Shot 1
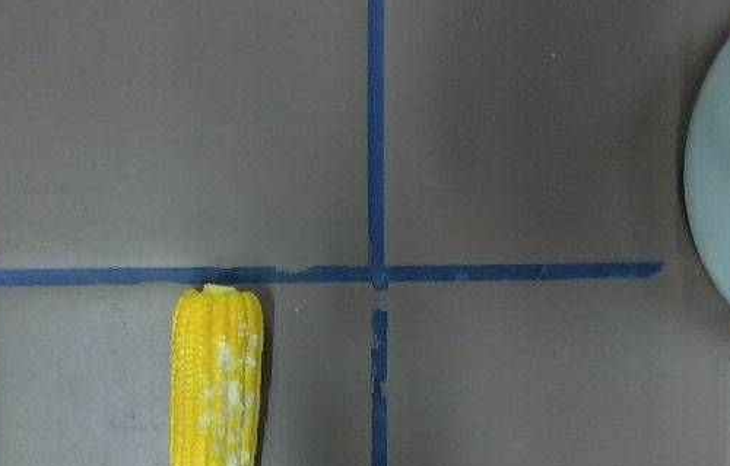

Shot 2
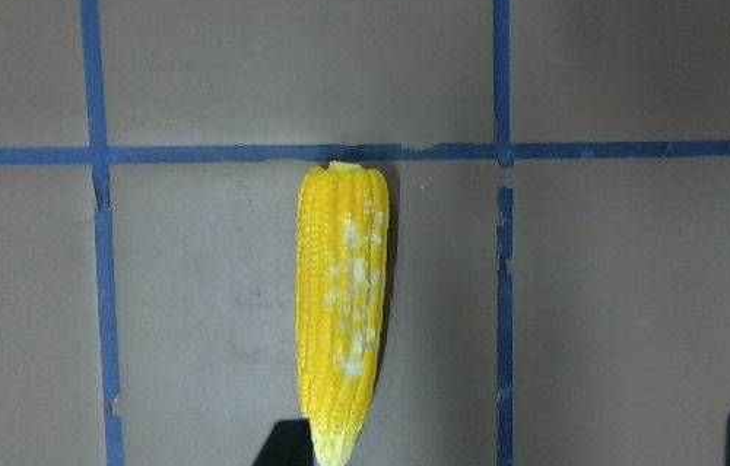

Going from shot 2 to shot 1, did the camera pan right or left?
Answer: Right
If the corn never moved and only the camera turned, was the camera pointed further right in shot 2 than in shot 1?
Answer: No
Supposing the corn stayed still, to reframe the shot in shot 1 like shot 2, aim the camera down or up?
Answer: Down
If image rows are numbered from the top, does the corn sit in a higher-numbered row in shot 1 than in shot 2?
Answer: Yes
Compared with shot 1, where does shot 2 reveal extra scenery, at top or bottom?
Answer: Bottom
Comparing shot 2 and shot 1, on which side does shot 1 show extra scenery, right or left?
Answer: Right
